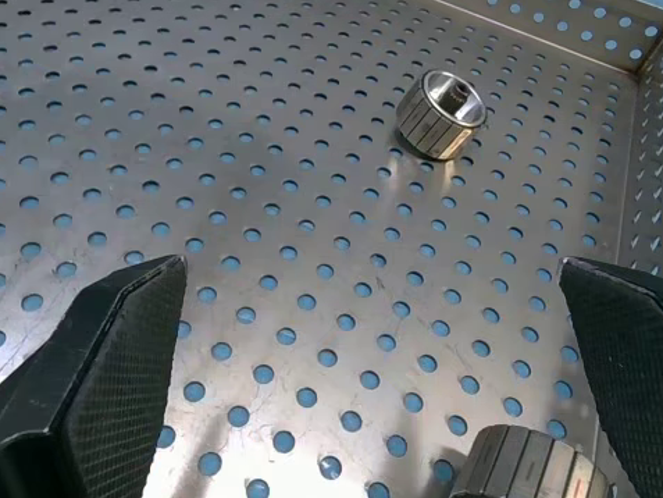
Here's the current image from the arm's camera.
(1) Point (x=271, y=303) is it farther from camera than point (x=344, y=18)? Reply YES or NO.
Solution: NO.
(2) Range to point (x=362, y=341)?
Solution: 18.4 centimetres.
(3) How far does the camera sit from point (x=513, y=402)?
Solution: 18.3 centimetres.
